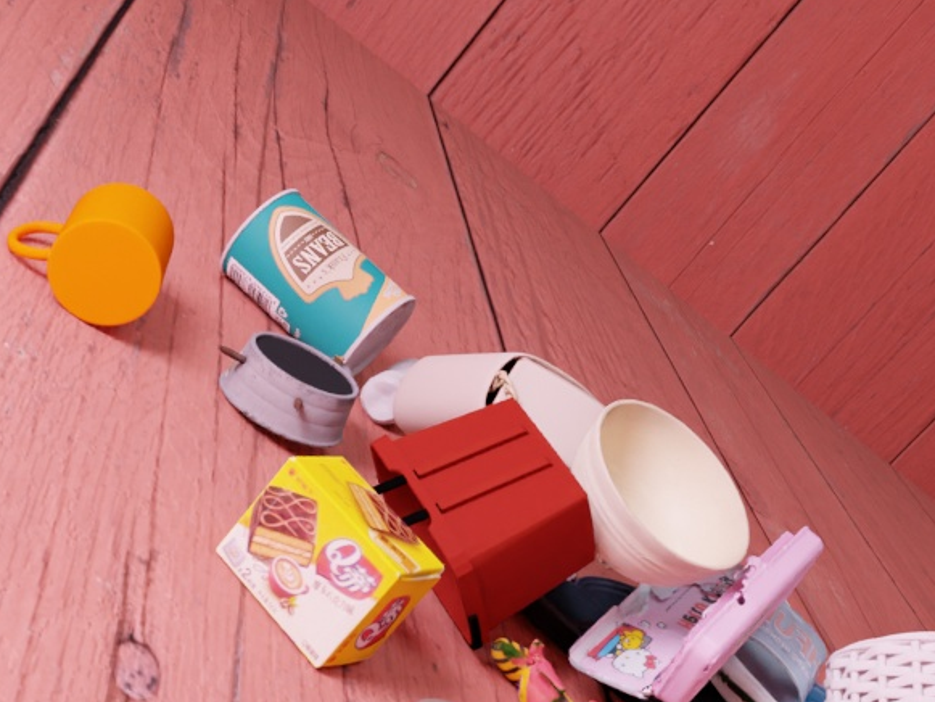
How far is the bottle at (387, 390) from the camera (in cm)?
134.0
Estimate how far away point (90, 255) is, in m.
1.02
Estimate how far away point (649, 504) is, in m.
1.07
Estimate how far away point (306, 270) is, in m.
1.25
